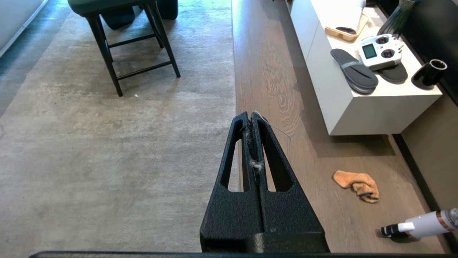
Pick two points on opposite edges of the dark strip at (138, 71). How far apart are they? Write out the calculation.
Physical size ≈ 34.4 cm
Endpoints: (117, 78), (171, 61)
Size in pixels = √((171 - 117)² + (78 - 61)²) = 57 px
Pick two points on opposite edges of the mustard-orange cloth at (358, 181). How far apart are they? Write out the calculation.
Physical size ≈ 10.0 cm
Endpoints: (354, 190), (364, 173)
Size in pixels = √((364 - 354)² + (190 - 173)²) = 20 px
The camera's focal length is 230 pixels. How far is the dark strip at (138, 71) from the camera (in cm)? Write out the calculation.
Depth = focal length · physical size / size in pixels = 230 · 34.4 / 57 = 138.8 cm
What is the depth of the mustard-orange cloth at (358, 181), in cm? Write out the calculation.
Depth = focal length · physical size / size in pixels = 230 · 10.0 / 20 = 115.0 cm
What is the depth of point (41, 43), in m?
1.834
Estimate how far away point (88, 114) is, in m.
1.425
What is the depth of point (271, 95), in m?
1.506
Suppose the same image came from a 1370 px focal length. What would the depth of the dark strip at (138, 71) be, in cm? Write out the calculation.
Depth = focal length · physical size / size in pixels = 1370 · 34.4 / 57 = 826.8 cm
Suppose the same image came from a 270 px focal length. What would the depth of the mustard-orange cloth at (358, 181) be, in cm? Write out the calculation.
Depth = focal length · physical size / size in pixels = 270 · 10.0 / 20 = 135.0 cm
